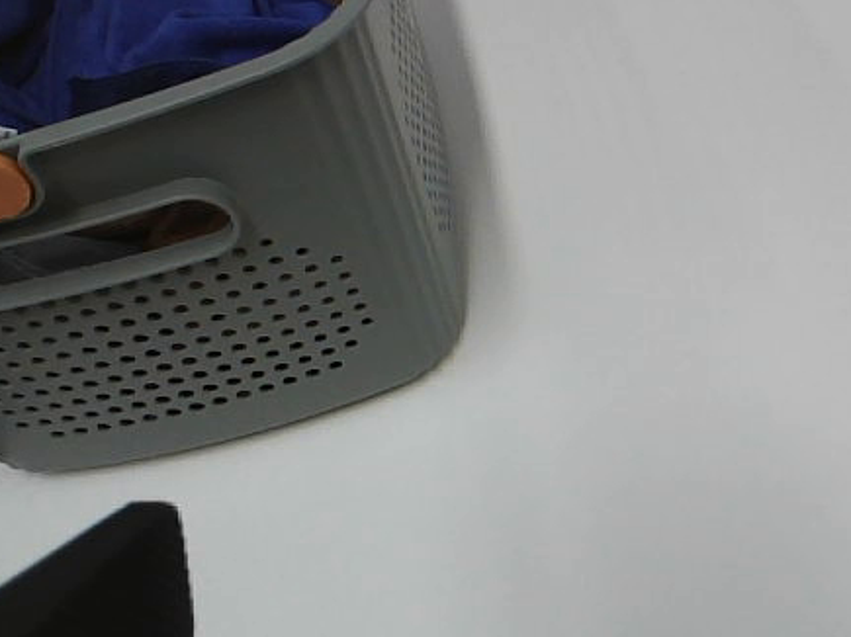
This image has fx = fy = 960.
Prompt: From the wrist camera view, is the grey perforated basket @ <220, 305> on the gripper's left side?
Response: yes

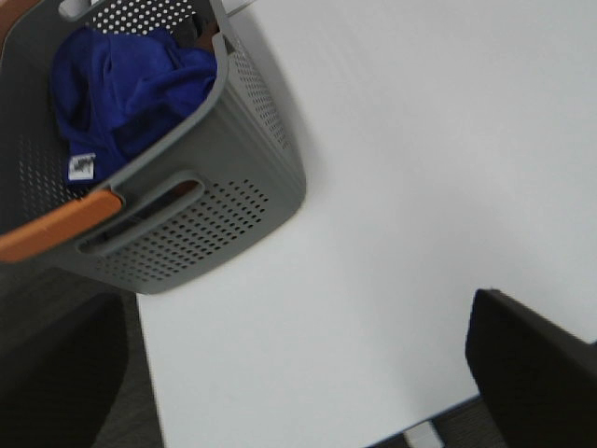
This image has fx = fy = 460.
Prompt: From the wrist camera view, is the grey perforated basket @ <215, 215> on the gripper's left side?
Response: yes

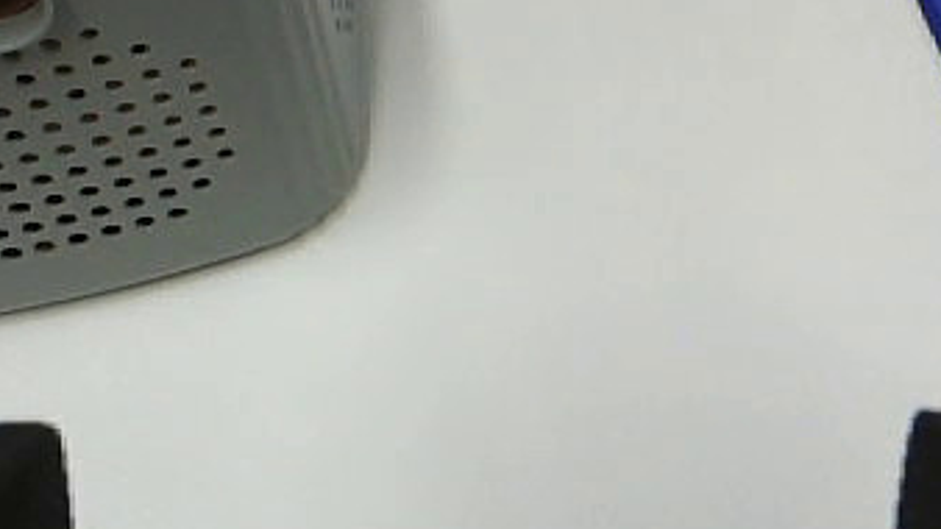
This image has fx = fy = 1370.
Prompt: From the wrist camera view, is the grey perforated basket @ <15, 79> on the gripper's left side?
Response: yes

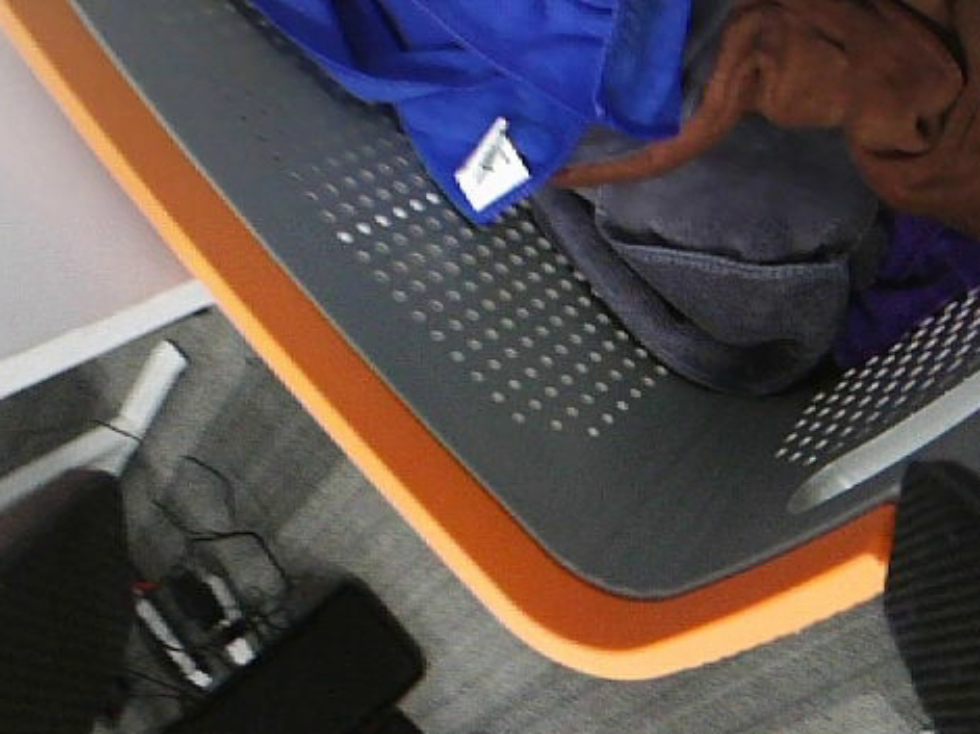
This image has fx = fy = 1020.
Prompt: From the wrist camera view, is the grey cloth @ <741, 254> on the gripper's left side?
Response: no

